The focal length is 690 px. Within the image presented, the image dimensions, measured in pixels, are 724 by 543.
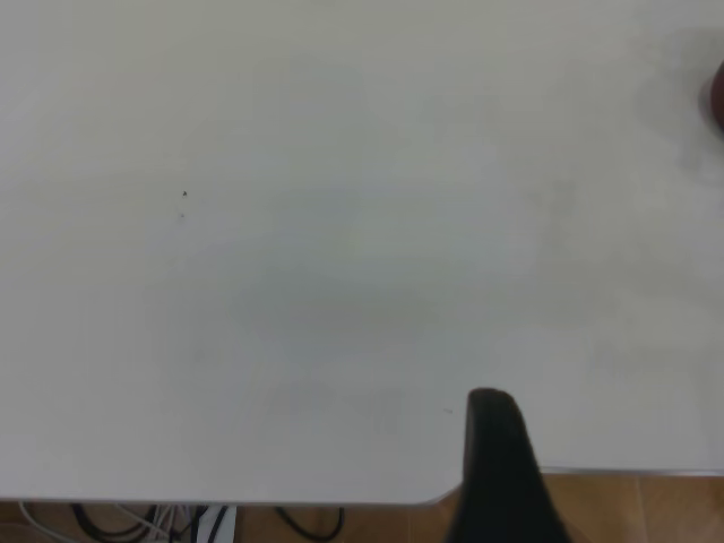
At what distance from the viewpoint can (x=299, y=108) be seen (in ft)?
1.94

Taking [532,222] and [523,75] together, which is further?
[523,75]

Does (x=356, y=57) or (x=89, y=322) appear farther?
(x=356, y=57)

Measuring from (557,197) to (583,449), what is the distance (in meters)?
0.20

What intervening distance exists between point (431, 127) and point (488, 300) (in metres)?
0.16

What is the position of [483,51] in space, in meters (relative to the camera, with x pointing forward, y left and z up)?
(0.618, -0.101, 0.203)

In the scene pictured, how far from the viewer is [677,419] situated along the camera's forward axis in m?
0.47

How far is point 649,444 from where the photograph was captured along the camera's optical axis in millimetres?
468

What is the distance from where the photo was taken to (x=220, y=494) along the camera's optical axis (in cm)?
45.4

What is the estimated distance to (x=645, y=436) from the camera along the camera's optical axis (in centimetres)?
47.1

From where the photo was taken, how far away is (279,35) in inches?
24.64

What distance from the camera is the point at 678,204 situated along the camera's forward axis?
54.9 centimetres

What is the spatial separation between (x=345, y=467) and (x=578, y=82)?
382 millimetres

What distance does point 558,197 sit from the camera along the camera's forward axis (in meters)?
0.55

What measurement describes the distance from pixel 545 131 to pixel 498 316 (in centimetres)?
17.4

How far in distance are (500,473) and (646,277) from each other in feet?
1.53

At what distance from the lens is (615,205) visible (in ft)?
1.80

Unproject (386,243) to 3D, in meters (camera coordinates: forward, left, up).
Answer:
(0.534, -0.013, 0.028)

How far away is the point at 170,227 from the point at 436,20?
0.30 metres

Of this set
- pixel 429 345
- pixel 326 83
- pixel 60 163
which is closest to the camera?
pixel 429 345

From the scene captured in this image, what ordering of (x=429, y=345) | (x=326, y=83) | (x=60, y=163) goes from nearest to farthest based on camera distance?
(x=429, y=345), (x=60, y=163), (x=326, y=83)

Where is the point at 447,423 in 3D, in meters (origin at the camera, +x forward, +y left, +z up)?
(0.474, -0.053, -0.098)

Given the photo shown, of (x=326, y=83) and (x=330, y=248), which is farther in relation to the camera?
(x=326, y=83)
